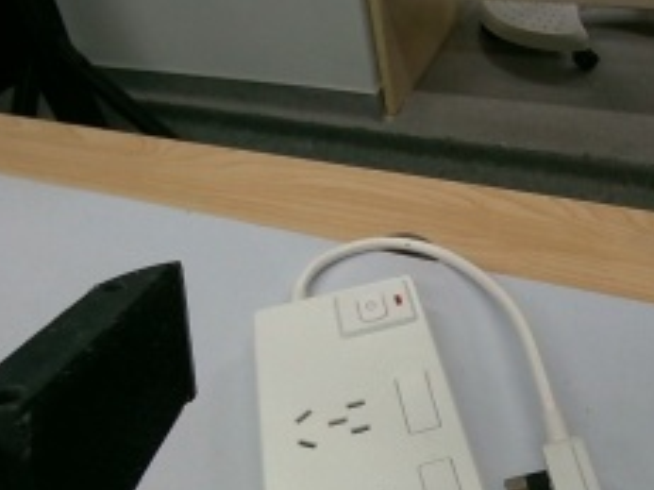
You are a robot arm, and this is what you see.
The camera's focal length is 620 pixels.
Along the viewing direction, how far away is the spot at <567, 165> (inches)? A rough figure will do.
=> 55 inches
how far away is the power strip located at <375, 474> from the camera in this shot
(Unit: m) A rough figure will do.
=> 0.25 metres
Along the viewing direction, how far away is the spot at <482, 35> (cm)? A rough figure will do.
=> 191 centimetres
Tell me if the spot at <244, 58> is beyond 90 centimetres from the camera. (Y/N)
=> Y
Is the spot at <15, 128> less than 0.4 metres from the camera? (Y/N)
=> N
